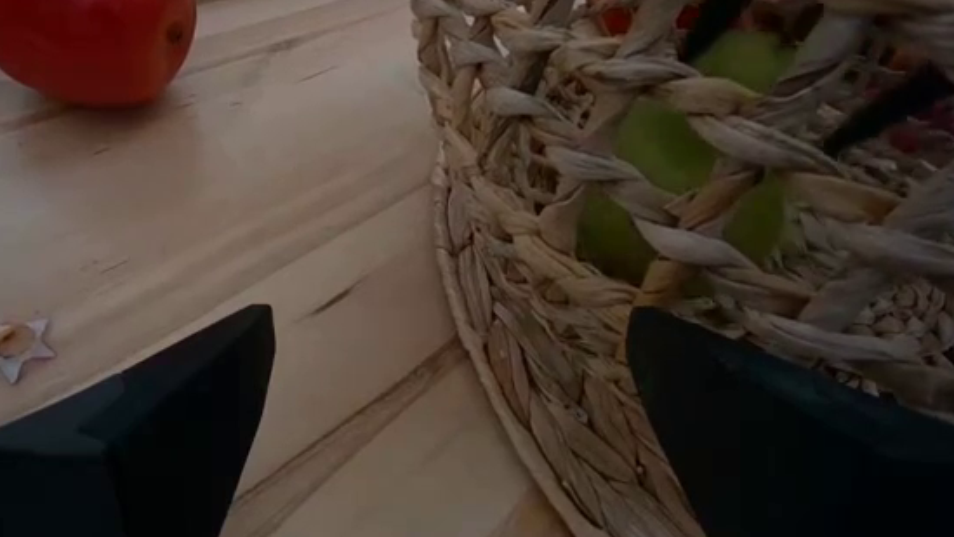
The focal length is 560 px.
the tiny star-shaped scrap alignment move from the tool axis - 13.5 centimeters left; 3.8 centimeters down
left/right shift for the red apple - 13.2 centimeters left
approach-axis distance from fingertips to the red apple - 12.0 centimeters
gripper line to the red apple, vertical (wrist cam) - 6.6 centimeters up
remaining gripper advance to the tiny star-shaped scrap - 5.8 centimeters
